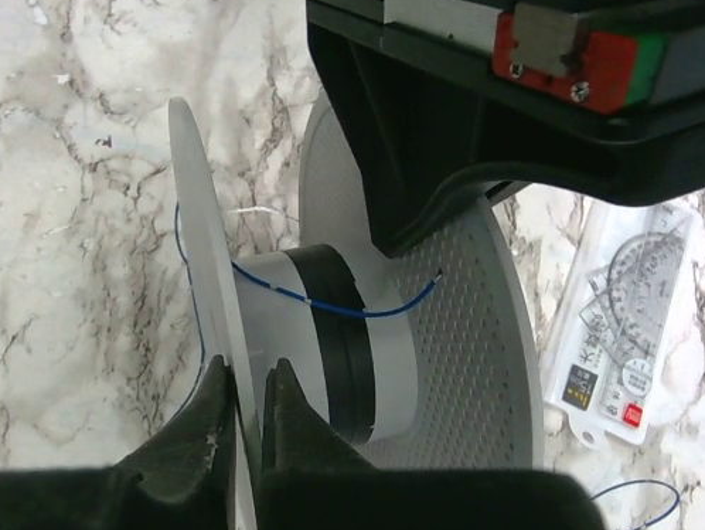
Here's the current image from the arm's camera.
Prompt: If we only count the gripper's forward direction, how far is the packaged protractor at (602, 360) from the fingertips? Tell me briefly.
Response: 11.9 cm.

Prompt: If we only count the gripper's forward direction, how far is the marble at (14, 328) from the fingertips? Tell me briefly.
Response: 10.1 cm.

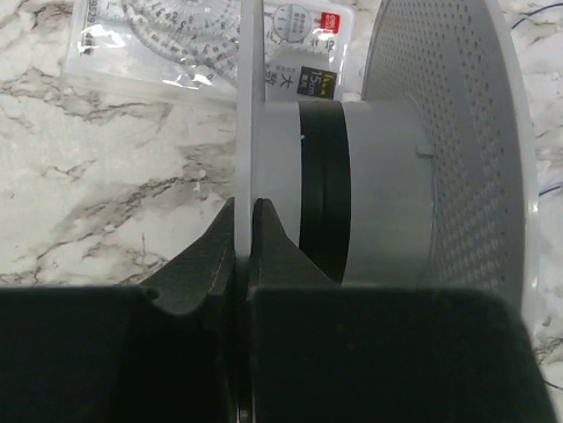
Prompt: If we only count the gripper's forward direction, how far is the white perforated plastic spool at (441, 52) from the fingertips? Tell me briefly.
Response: 3.2 cm.

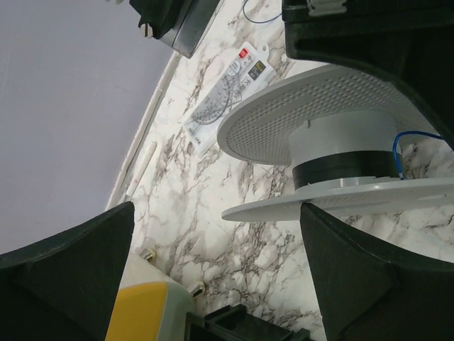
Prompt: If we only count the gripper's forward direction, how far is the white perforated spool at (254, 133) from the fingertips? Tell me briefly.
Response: 8.1 cm.

